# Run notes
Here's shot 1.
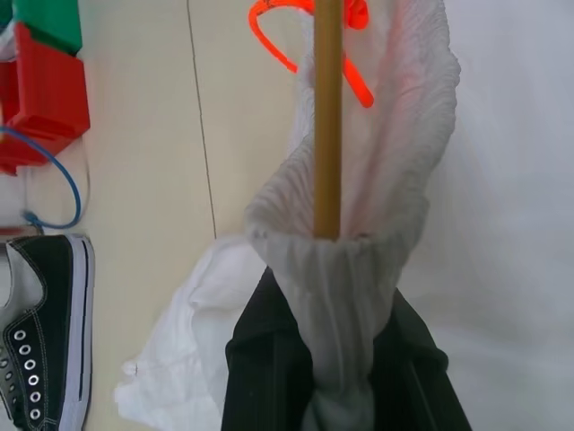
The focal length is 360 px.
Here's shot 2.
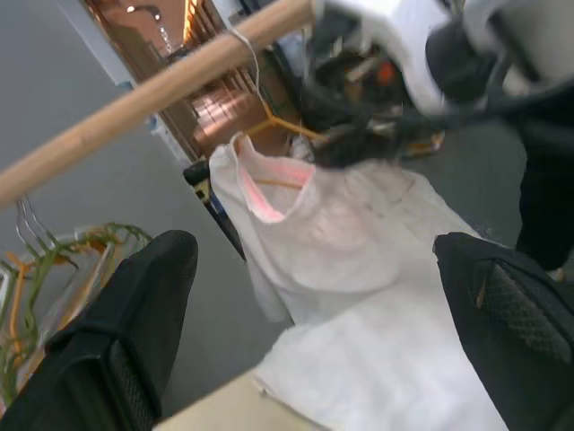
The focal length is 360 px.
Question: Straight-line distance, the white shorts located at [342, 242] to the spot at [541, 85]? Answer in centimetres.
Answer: 24.1 cm

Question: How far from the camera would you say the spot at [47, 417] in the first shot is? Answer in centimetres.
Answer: 36.0 cm

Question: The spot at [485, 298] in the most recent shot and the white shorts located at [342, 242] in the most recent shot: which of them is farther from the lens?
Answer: the white shorts located at [342, 242] in the most recent shot

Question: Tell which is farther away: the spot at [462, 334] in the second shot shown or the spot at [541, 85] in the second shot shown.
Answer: the spot at [541, 85] in the second shot shown

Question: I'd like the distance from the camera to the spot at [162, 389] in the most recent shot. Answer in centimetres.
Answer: 7.1 cm

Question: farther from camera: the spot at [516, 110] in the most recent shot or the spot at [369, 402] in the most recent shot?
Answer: the spot at [369, 402] in the most recent shot

